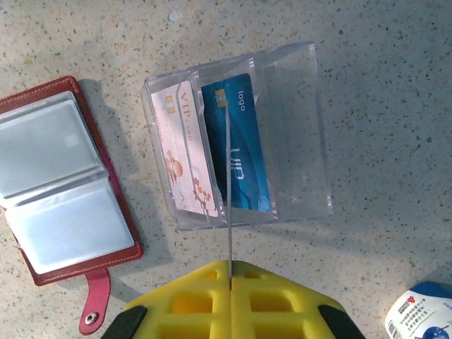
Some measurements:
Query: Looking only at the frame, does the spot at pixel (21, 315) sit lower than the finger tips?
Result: Yes.
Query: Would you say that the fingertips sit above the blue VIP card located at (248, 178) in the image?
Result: No.
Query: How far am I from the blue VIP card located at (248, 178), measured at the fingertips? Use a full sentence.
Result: The distance from the fingertips to the blue VIP card is 91 mm.
